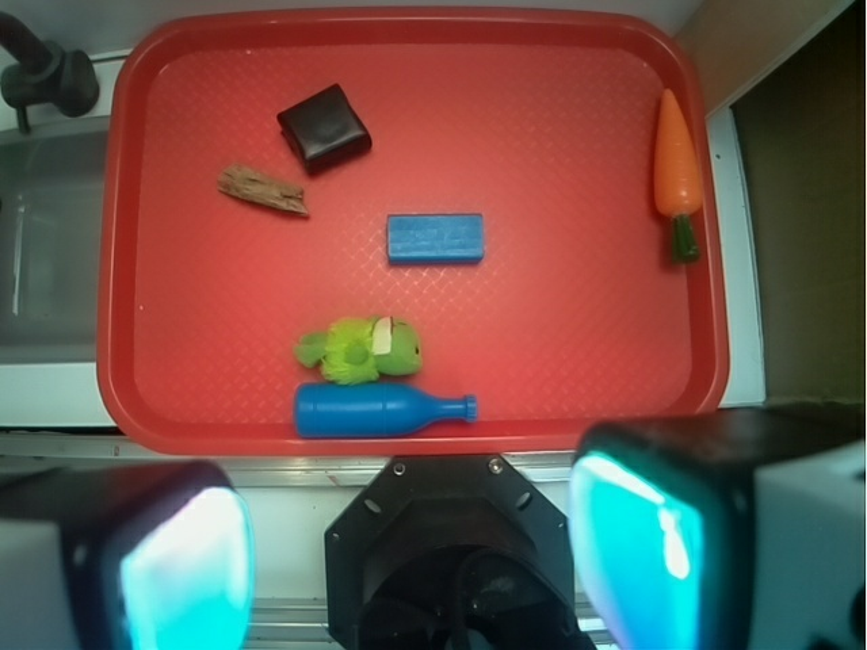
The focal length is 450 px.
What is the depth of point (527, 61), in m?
0.313
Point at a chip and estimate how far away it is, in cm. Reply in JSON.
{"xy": [264, 188], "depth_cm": 29.3}
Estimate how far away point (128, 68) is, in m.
0.297
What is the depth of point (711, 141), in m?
0.302
